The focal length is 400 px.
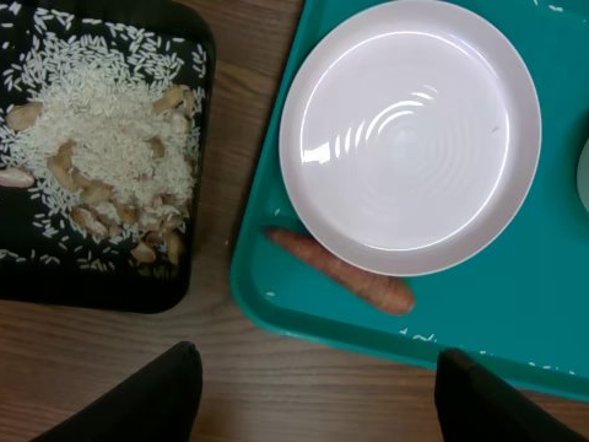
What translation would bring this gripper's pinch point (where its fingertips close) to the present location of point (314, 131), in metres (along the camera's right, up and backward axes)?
(0.009, 0.096, -0.182)

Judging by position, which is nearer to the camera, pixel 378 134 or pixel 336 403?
pixel 378 134

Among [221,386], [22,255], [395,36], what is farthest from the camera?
[221,386]

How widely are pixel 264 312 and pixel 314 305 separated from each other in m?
0.039

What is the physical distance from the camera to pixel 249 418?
32.7 centimetres

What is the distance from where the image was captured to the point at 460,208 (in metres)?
0.296

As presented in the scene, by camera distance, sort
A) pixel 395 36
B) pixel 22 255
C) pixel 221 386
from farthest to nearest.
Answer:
pixel 221 386 > pixel 22 255 > pixel 395 36

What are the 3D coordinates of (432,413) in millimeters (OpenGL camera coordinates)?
(122, -169, -340)

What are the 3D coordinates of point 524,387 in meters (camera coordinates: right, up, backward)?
(0.197, -0.142, -0.326)

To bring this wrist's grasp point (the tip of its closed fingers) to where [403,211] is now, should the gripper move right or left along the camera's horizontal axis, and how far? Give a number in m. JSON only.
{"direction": "right", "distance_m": 0.076}

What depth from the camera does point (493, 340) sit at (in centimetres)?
32.6

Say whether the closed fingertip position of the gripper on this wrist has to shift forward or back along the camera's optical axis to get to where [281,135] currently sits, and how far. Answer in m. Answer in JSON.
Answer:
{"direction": "forward", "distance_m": 0.173}

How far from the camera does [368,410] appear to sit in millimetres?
335

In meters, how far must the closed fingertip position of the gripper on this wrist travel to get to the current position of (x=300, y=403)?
0.261

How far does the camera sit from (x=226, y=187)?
28.8 cm

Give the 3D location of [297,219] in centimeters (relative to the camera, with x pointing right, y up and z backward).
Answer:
(0.3, 0.1, -29.3)

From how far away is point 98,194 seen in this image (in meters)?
0.264

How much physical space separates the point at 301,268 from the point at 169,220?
3.93 inches

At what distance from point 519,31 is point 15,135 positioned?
0.351m

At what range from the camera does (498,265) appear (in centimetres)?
31.2

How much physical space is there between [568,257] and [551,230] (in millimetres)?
31

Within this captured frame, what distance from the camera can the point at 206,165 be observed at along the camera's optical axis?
28.4 centimetres

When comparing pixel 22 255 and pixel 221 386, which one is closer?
pixel 22 255

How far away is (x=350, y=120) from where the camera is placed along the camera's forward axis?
0.910 feet

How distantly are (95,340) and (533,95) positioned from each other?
363mm

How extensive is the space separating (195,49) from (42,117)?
0.351 ft

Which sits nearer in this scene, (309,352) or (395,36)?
(395,36)
